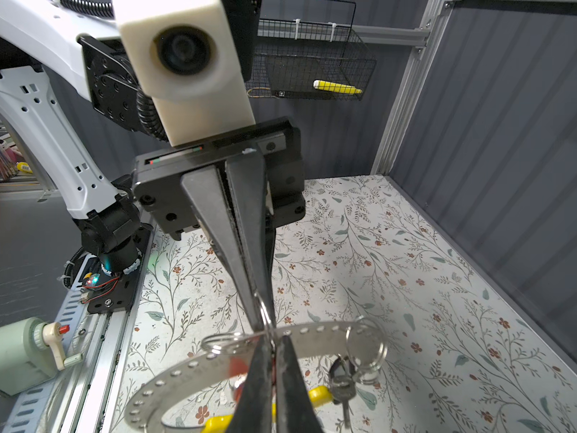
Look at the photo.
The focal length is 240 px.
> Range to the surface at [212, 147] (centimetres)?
13.5 cm.
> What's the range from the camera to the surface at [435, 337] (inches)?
It's 17.6 in away.
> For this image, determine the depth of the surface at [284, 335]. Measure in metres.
Its depth is about 0.101 m.
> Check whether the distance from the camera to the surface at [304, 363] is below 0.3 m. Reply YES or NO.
NO
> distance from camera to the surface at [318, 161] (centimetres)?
Maybe 81.1 cm.
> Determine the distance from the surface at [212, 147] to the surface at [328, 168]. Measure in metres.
It's about 0.735 m.
